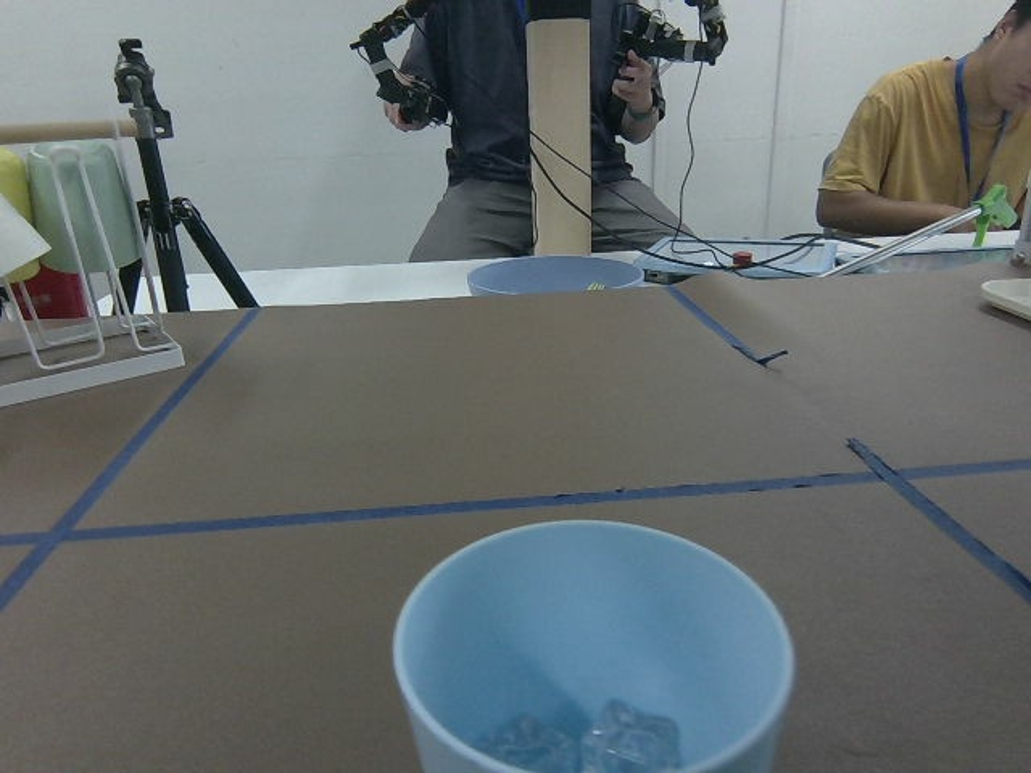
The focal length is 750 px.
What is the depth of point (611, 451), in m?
0.410
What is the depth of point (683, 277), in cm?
117.0
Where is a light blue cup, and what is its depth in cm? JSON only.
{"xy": [545, 620], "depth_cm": 18.7}
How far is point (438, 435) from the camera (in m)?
0.438
